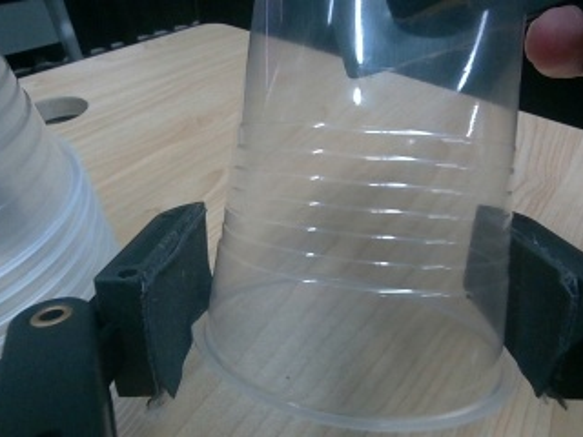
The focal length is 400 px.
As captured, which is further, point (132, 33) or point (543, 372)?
point (132, 33)

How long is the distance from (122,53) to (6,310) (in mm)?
406

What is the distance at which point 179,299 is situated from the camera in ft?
0.270

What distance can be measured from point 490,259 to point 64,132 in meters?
0.313

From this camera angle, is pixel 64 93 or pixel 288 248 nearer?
pixel 288 248

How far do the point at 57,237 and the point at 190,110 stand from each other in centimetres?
25.4

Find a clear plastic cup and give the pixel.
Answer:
[363, 274]

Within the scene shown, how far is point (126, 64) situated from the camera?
15.64 inches

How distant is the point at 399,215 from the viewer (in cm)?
7.2

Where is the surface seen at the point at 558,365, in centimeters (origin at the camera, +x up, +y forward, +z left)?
(-2.7, 7.1, -4.9)

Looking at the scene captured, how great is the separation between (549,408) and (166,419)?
14.2 centimetres

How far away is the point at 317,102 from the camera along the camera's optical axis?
7.5 centimetres

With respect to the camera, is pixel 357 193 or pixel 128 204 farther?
pixel 128 204

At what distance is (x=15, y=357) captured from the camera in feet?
0.187

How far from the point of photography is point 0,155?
7.7 centimetres

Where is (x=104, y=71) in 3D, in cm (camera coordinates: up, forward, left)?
(14.0, 38.1, 17.8)

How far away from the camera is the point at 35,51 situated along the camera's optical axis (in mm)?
1509

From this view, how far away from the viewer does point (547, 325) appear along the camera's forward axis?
0.239 feet
